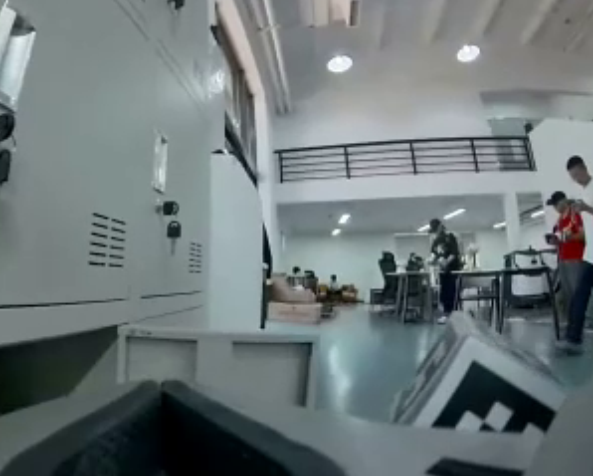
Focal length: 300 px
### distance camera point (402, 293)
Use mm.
about 4803 millimetres

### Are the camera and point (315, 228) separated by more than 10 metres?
no

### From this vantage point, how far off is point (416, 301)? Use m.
about 4.697 metres

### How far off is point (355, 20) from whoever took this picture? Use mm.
about 4187 millimetres

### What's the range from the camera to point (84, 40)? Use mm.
about 238 millimetres

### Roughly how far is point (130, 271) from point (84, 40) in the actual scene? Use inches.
about 11.5 inches

